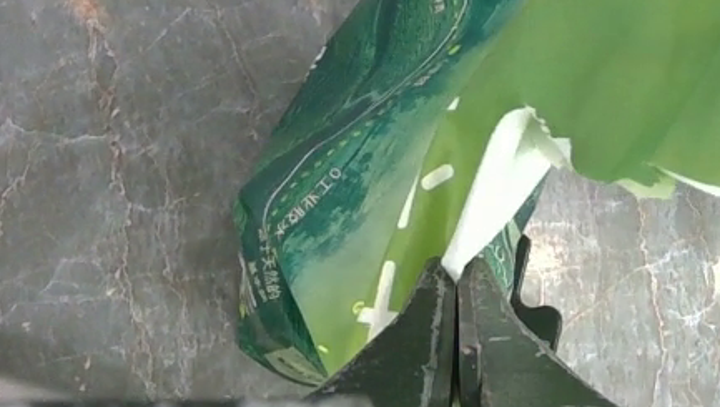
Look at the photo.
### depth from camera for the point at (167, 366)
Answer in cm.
32.6 cm

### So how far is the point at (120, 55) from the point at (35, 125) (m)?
0.047 m

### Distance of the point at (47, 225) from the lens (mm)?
327 mm

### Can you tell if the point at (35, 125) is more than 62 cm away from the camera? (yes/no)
no

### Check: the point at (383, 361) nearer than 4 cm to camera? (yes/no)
no

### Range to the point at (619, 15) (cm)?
13.3 cm

